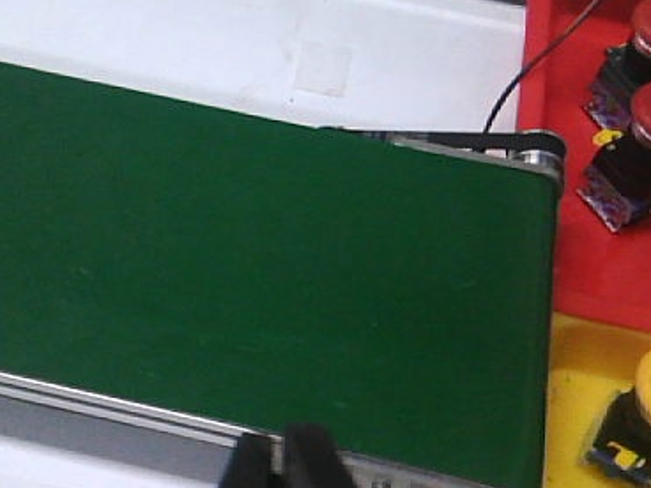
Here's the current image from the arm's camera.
Q: From the point at (x=526, y=458), how far is the point at (x=255, y=158)? (Unit: metres) Round it.
A: 0.17
Q: Depth reading at the point at (x=255, y=158)? (Unit: metres) Round it.
A: 0.39
Q: As seen in the photo, which lies farther from the camera: the point at (x=303, y=4) or the point at (x=529, y=218)?
A: point at (x=303, y=4)
Q: What distance separates the point at (x=526, y=395) from the camera? (Unit: metres) Round it.
A: 0.34
